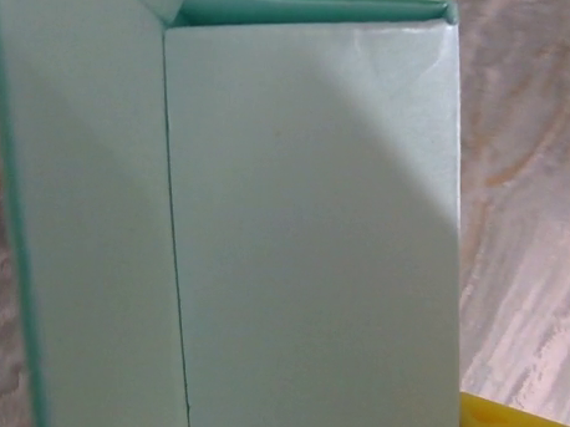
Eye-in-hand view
depth of the pale mint-green card @ (313, 250) -> 2.7 inches
Does the surface at (415, 370) sit beyond the 5 inches mark from the camera? Write 1 for yes and 0 for no. -> 0
i need the depth for the surface at (537, 342) -> 7.1 inches
distance camera the surface at (296, 351) -> 2.7 inches
